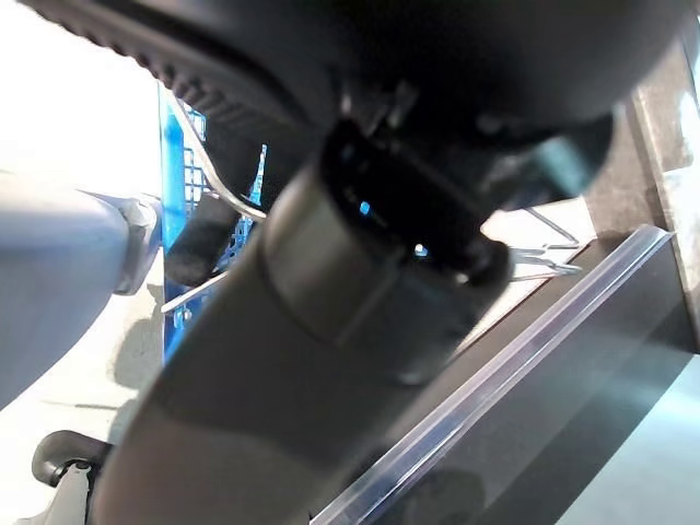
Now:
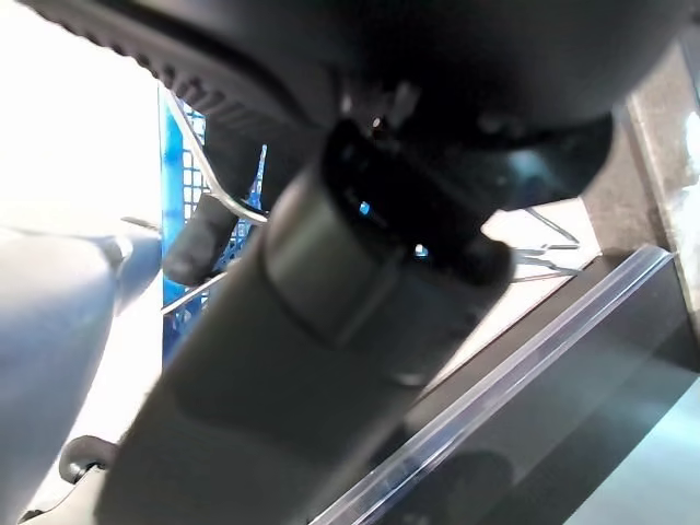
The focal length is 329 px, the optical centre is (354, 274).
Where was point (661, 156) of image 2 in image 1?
[660, 136]
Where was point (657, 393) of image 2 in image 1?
[654, 375]
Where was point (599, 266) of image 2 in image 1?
[596, 249]
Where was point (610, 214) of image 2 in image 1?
[607, 197]
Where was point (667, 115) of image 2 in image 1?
[665, 94]
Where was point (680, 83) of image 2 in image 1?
[677, 63]
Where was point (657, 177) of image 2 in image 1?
[656, 156]
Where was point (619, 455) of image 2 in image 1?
[618, 438]
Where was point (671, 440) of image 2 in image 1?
[668, 422]
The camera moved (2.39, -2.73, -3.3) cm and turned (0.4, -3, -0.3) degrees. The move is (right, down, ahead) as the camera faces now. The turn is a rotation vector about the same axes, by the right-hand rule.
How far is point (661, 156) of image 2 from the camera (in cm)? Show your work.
Match in image 1: (660, 136)
Lens distortion: small
Corrected for the turn = (660, 136) rotated by (-0.4, 3, 0.3) degrees = (694, 133)
Parallax in x = 694 - 661 = 33 px
Pixels from centre = 694 - 354 = 340 px
Depth = (focal length * move right - pixels from centre * move ahead) / parallax = (329 * 2.39 - 340 * (-3.3)) / 33 = (786.31 - (-1122)) / 33 = 1908.31 / 33 = 57.8 cm
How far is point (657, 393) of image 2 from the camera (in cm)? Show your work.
Match in image 1: (654, 375)
Lens distortion: small
Corrected for the turn = (654, 375) rotated by (-0.4, 3, 0.3) degrees = (687, 385)
Parallax in x = 687 - 657 = 30 px
Pixels from centre = 687 - 354 = 333 px
Depth = (focal length * move right - pixels from centre * move ahead) / parallax = (329 * 2.39 - 333 * (-3.3)) / 30 = (786.31 - (-1098.9)) / 30 = 1885.21 / 30 = 62.8 cm
